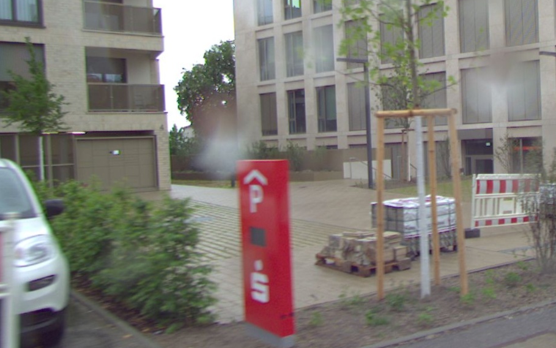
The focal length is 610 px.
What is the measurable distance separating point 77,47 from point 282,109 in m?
20.7

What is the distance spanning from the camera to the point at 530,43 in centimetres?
2877

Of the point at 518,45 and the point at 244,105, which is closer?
the point at 518,45

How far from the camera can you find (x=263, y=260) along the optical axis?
9.29 m

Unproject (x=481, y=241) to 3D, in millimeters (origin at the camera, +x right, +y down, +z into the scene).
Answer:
(3426, 1112, 9907)

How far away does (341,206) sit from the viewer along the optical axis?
16330 mm

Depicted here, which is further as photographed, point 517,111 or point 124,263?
point 517,111

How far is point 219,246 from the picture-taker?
35.6 ft

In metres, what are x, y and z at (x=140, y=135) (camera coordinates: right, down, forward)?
(-5.37, -1.50, 25.71)

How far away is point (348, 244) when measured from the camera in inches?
319

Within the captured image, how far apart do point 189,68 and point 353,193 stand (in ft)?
214

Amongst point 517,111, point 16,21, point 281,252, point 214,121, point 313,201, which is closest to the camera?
point 281,252

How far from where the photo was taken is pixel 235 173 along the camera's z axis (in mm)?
30038

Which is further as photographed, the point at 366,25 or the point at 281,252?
the point at 281,252

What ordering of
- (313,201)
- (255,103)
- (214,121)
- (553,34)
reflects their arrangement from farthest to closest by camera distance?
(214,121) → (255,103) → (553,34) → (313,201)

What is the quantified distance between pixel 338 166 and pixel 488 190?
53.7ft

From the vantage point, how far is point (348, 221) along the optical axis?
13414mm

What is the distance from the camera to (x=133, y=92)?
1019 inches

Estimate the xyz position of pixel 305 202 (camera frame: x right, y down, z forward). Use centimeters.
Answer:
(84, 79, 1790)

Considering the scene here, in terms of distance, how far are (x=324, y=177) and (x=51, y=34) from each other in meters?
11.5

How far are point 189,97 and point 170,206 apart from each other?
252 ft

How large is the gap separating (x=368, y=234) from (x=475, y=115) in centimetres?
2555

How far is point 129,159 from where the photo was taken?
23.8m
